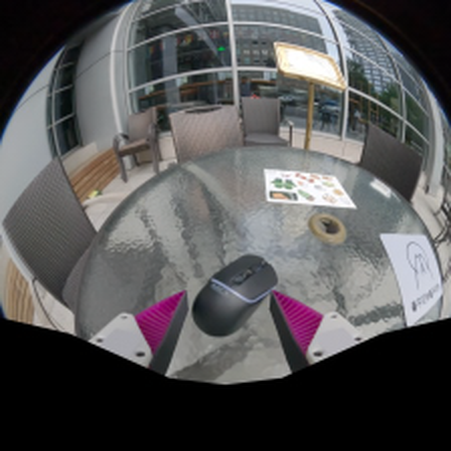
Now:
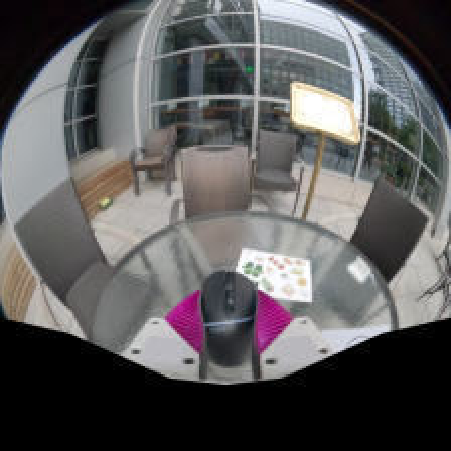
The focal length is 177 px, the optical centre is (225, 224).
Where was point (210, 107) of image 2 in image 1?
[187, 85]
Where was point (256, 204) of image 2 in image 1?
hidden
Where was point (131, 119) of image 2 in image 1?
[110, 109]
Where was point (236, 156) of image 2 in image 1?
[227, 113]
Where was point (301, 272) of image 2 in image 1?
[332, 185]
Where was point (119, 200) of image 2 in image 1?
[107, 190]
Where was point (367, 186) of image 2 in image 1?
[355, 143]
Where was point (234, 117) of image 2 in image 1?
[214, 90]
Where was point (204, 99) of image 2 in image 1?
[181, 77]
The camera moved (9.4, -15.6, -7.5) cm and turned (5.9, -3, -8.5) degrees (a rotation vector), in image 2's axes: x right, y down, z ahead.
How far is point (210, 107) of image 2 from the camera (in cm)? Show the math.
Same point in image 1: (187, 85)
Lens distortion: too large to triangulate
Estimated depth ~ 243.3 cm
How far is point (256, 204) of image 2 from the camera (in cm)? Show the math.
Same point in image 1: hidden, so can't triangulate
Estimated depth ~ 231.7 cm
